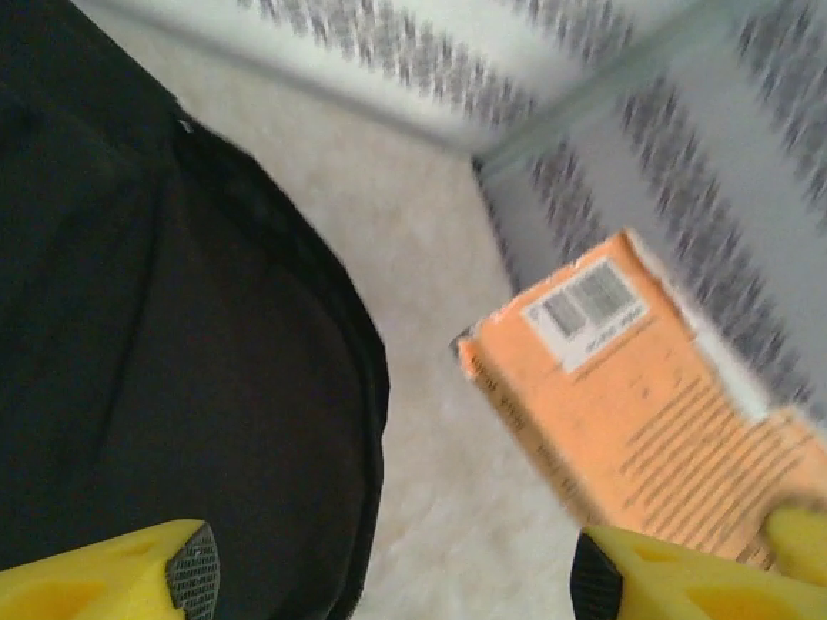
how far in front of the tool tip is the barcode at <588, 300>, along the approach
Roughly 14.9 centimeters.
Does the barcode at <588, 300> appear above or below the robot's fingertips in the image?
Above.
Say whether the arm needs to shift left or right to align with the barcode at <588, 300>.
Right.
